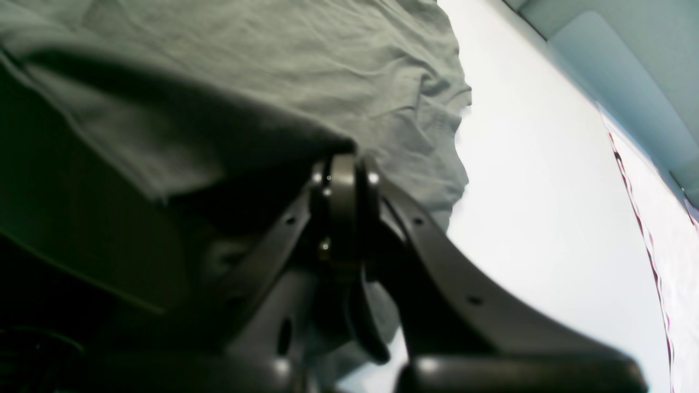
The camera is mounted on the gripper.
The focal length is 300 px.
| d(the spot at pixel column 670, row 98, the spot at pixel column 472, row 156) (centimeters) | 83.3 |
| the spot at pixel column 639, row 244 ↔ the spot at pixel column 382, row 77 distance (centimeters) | 50.0 |
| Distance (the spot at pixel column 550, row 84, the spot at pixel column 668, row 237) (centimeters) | 36.8 |
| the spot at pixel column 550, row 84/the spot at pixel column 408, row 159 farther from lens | spot at pixel column 550, row 84 |
